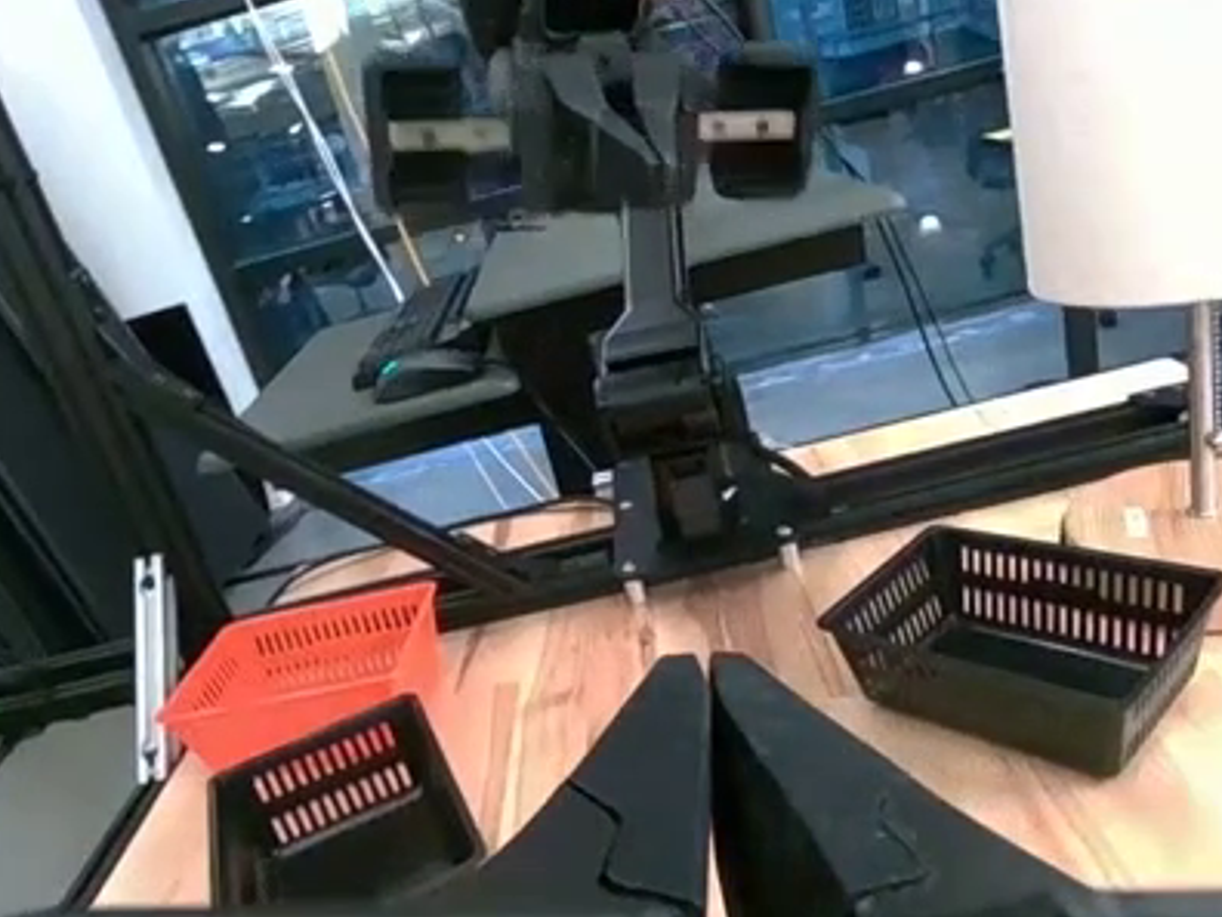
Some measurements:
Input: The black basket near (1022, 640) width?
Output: 6.0 inches.
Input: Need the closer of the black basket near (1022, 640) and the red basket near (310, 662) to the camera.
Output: The black basket.
